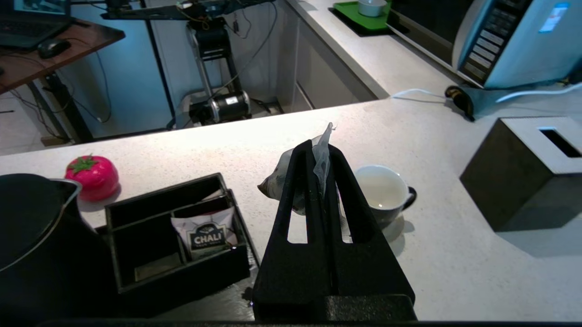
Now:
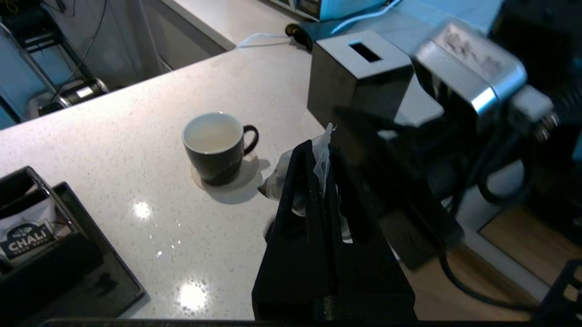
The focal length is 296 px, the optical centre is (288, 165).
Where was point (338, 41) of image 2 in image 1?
[526, 122]
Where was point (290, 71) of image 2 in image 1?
[443, 134]
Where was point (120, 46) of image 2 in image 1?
[264, 65]
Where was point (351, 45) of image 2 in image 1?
[542, 131]
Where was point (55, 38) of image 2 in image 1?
[224, 53]
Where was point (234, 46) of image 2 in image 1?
[387, 95]
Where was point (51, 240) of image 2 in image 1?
[222, 243]
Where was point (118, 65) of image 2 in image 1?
[257, 81]
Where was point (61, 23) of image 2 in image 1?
[231, 42]
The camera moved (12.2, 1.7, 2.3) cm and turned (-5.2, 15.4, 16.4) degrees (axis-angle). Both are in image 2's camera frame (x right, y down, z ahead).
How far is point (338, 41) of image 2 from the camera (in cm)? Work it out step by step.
Same point in image 1: (526, 122)
Lens distortion: too large to triangulate
Depth ≈ 50.9 cm
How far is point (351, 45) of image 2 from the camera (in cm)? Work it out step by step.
Same point in image 1: (542, 131)
Lens distortion: too large to triangulate
Depth ≈ 50.8 cm
